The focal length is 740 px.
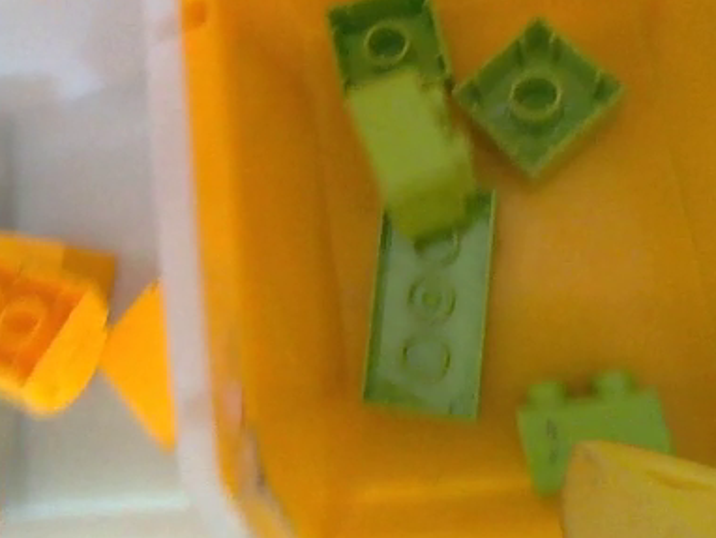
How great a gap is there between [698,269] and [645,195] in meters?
0.02

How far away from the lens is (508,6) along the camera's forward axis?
0.22m

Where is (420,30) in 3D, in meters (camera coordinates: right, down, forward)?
(0.018, -0.068, 0.209)

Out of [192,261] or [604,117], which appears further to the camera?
[604,117]

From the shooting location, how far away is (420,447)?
0.22 m

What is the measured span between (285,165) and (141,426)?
107 mm

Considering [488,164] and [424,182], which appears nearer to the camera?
[424,182]

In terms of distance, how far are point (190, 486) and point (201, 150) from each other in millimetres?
72

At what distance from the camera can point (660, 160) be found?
0.21 m

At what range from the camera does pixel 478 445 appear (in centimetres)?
21.3

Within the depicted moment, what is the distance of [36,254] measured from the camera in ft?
0.72

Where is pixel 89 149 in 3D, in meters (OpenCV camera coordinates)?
(-0.098, -0.044, 0.257)

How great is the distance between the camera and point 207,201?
0.522 feet

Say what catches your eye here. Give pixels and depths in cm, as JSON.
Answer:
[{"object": "orange bin", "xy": [216, 130], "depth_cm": 16.0}]

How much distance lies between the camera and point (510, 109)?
7.95 inches

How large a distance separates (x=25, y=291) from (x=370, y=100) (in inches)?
4.25

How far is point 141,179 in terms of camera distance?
251 millimetres

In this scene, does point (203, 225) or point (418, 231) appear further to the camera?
point (418, 231)
